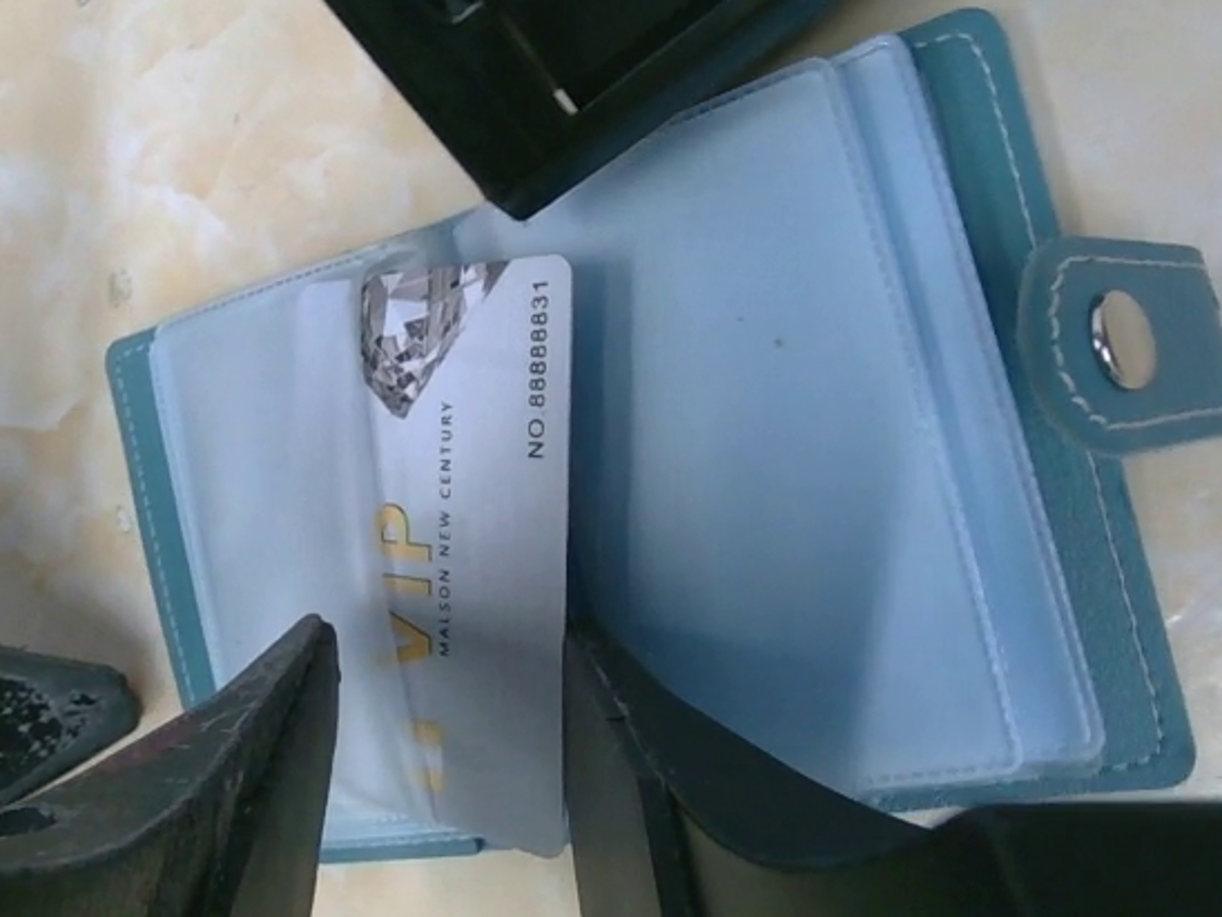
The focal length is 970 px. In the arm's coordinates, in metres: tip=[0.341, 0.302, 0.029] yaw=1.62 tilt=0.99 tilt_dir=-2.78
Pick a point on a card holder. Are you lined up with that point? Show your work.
Card holder: pixel (959, 516)
Spot straight below the gripper: (452, 634)
Offset right in the picture ≈ 0.071 m
Offset up in the picture ≈ 0.018 m
Picture right, in the arm's axes = (cos(yaw), sin(yaw)) = (cos(1.62), sin(1.62)) = (-0.049, 0.999)
Picture up, in the arm's axes = (-sin(yaw), cos(yaw)) = (-0.999, -0.049)
Move = offset right · picture right + offset up · picture up = 0.071 · (-0.049, 0.999) + 0.018 · (-0.999, -0.049) = (-0.021, 0.070) m
Goal = tip + move = (0.341, 0.302) + (-0.021, 0.070) = (0.320, 0.372) m
Distance to move = √((-0.021)² + 0.070²) = 0.073 m
Lined up (within 0.02 m)? 0.073 ≥ 0.02, so no
